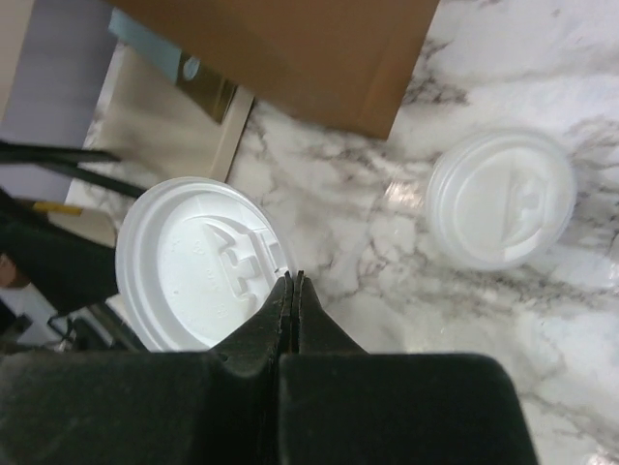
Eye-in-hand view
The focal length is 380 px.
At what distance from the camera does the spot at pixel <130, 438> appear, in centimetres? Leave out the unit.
3.0
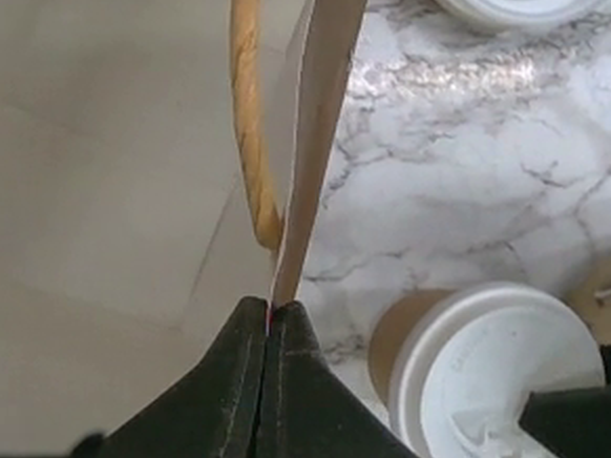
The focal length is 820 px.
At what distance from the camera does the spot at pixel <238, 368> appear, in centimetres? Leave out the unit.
10.8
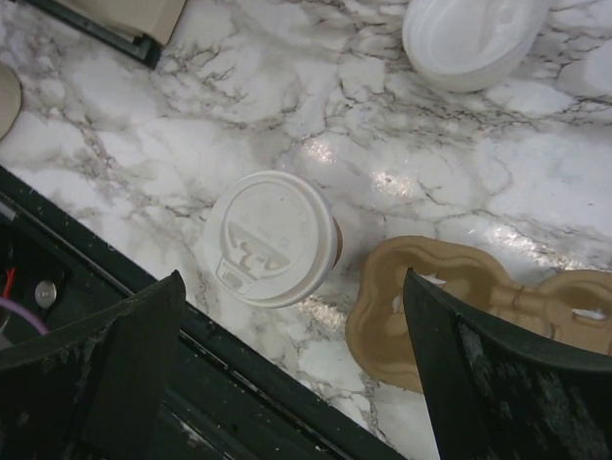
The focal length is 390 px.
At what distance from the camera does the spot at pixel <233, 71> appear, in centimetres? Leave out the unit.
37.1
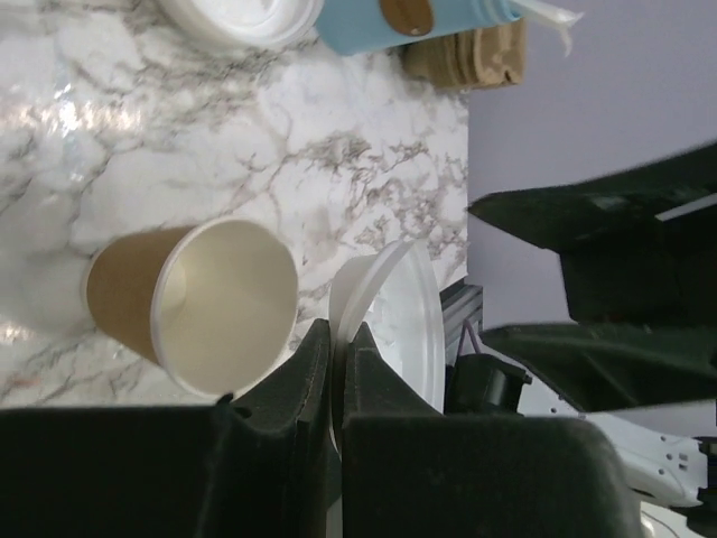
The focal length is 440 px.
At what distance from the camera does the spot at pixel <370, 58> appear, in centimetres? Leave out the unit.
44.6
